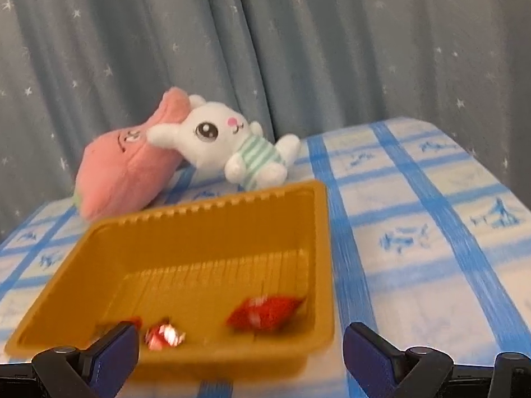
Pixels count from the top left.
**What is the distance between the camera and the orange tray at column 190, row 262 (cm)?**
about 45.4 centimeters

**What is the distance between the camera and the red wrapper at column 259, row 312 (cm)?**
about 32.7 centimeters

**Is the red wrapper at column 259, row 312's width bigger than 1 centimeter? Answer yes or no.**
yes

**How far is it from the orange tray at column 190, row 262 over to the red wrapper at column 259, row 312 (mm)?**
about 148 millimeters

